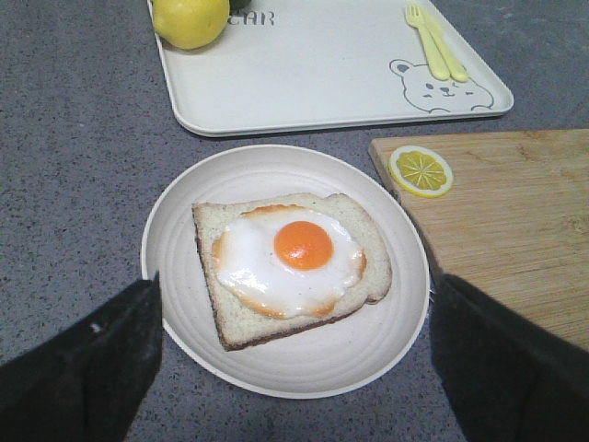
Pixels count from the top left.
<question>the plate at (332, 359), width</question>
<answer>about 19.3 centimetres</answer>
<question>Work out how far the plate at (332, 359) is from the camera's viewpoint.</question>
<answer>about 29.3 centimetres</answer>
